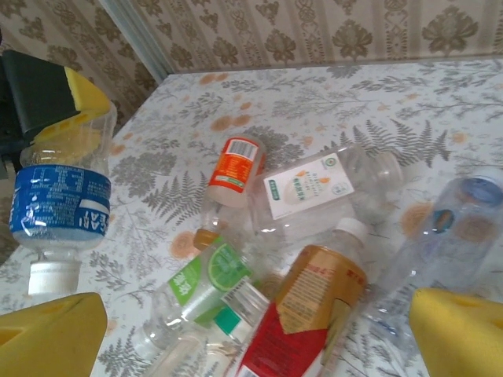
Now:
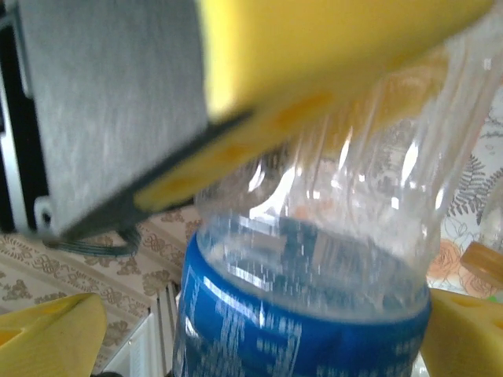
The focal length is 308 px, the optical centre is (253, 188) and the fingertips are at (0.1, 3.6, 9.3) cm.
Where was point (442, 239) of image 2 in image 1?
[185, 232]
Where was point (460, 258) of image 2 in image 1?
[193, 240]
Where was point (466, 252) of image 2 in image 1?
[195, 235]
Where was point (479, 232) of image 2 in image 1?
[201, 223]
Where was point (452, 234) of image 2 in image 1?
[191, 227]
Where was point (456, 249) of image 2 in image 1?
[192, 236]
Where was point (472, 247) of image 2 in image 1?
[198, 232]
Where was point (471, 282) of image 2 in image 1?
[199, 255]
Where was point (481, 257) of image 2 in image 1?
[203, 236]
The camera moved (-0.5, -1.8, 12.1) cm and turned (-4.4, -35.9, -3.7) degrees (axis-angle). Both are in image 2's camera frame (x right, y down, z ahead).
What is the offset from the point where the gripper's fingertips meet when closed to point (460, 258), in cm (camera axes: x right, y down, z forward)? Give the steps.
Match in image 1: (193, 240)
Lens distortion: small
Corrected for the turn = (193, 240) rotated by (4.4, 35.9, 3.7) degrees = (392, 221)
Parallax in x = 392 - 460 = -68 px
Pixels from centre = 392 - 253 = 139 px
Depth = (focal length * move right - pixels from centre * move ahead) / parallax = (308 * (-0.5) - 139 * 12.1) / (-68) = (-154 - 1681.9) / (-68) = -1835.9 / (-68) = 27.0 cm
Right of the camera: about 18.4 cm
Down from the camera: about 6.2 cm
From the fingertips = (right, down, depth) - fingertips = (18.4, 6.2, 27.0) - (0.1, 3.6, 9.3) = (18.3, 2.6, 17.7) cm
Between the fingers? no
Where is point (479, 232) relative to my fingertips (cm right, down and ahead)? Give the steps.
Match in image 1: (201, 223)
Lens distortion: small
Corrected for the turn = (201, 223) rotated by (4.4, 35.9, 3.7) degrees = (403, 204)
Parallax in x = 403 - 479 = -76 px
Pixels from centre = 403 - 253 = 150 px
Depth = (focal length * move right - pixels from centre * move ahead) / parallax = (308 * (-0.5) - 150 * 12.1) / (-76) = (-154 - 1815) / (-76) = -1969 / (-76) = 25.9 cm
Right of the camera: about 19.3 cm
Down from the camera: about 3.7 cm
From the fingertips = (right, down, depth) - fingertips = (19.3, 3.7, 25.9) - (0.1, 3.6, 9.3) = (19.2, 0.1, 16.6) cm
Between the fingers? no
